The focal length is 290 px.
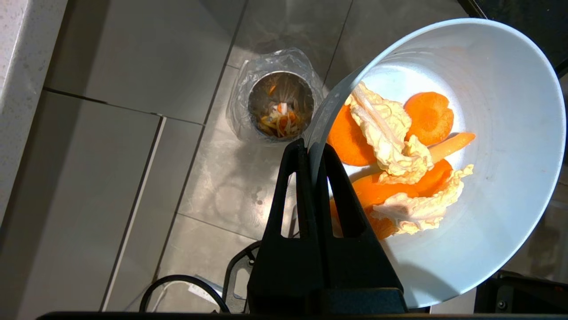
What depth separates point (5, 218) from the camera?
326 mm

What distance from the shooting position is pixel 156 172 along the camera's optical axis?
72.7cm

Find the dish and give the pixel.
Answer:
(479, 178)

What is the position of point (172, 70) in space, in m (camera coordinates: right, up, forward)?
(-0.242, 0.205, 0.619)

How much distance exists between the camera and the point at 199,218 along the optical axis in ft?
3.658

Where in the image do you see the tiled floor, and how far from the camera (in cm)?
(116, 80), 44.0 cm

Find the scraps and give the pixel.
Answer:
[399,165]

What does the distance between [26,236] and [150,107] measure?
0.302m

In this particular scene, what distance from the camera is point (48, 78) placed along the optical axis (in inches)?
12.66

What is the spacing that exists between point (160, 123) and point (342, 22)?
0.776 m

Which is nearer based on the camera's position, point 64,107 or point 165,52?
point 64,107

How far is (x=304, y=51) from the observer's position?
1.068 m

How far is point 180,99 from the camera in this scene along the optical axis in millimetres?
715

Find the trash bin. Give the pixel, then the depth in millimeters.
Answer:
(277,106), 1043 millimeters

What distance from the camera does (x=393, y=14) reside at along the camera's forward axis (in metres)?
1.060

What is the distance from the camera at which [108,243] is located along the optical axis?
59.8cm

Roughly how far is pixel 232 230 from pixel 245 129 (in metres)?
0.487

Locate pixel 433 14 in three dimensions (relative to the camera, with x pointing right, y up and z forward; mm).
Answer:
(561, 561, 1062)

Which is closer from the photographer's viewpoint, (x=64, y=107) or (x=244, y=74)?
(x=64, y=107)

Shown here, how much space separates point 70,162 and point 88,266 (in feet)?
0.870

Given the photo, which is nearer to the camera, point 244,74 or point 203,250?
point 244,74
